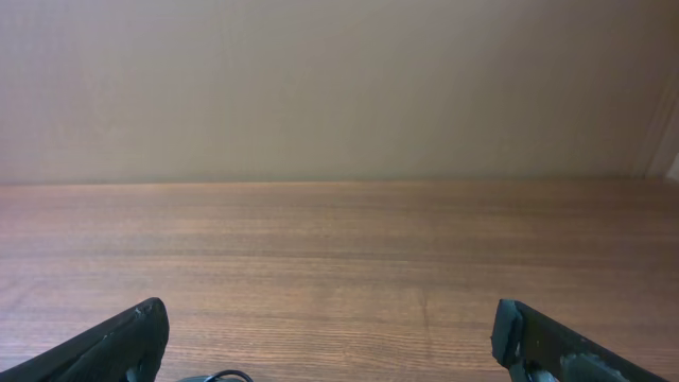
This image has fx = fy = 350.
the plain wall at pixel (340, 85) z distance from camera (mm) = 565
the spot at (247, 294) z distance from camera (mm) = 372
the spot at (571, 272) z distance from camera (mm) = 379
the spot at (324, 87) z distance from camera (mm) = 569
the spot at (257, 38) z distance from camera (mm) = 542
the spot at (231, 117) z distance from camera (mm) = 602
